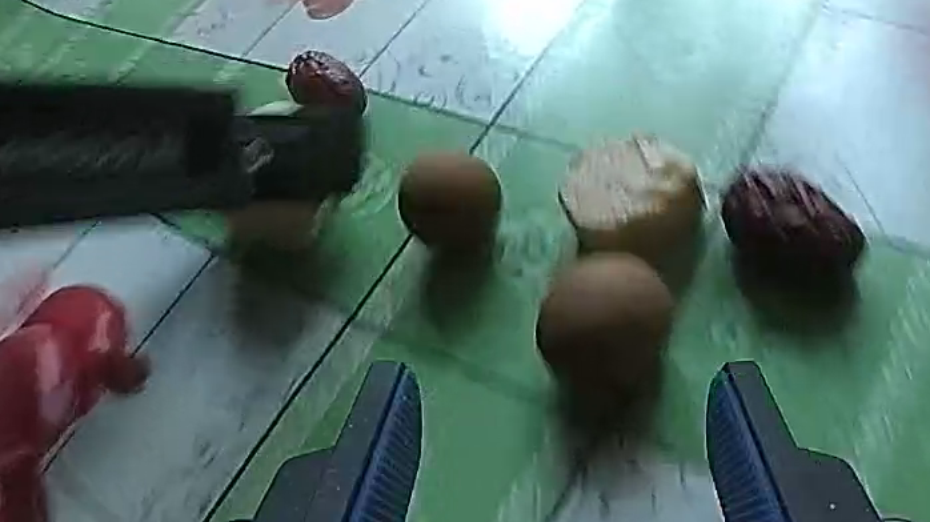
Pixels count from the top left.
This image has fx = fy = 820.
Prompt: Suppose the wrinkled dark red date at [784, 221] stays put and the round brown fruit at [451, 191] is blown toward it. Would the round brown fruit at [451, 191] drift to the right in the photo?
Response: yes

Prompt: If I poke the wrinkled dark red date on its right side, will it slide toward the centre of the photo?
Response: yes

